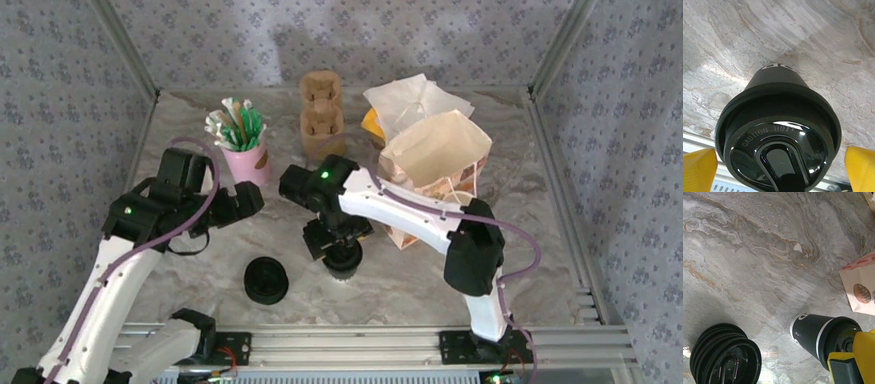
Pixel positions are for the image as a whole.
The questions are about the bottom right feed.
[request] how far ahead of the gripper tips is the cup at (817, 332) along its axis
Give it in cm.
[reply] Around 15.1 cm to go.
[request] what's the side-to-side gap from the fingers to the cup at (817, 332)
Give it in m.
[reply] It's 0.089 m to the right.
